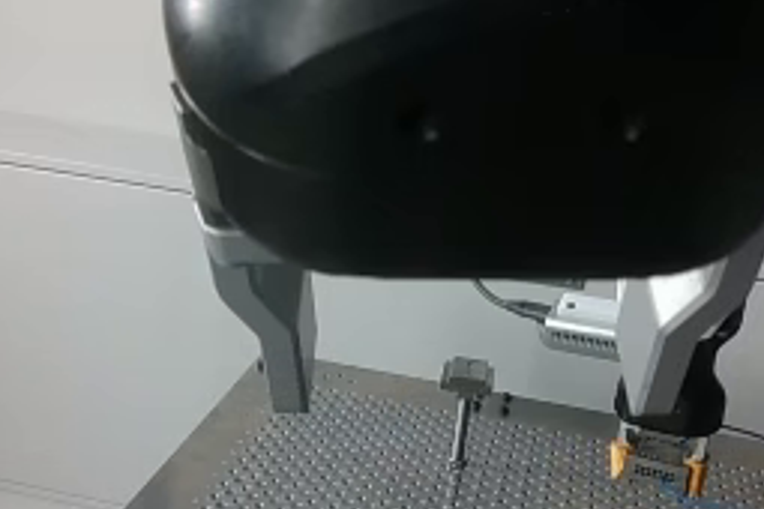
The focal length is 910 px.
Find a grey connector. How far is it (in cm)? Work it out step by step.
Position in the image: (579, 327)
Opposite edges: (578, 351), (589, 295)
Apparent size = √((589 - 578)² + (351 - 295)²) = 57 px
Physical size ≈ 3.6 cm
Depth = focal length × physical size / apparent size = 910 × 3.6 / 57 = 57.5 cm
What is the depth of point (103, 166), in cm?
152.1
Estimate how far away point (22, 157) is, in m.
1.54
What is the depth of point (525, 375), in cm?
149.9
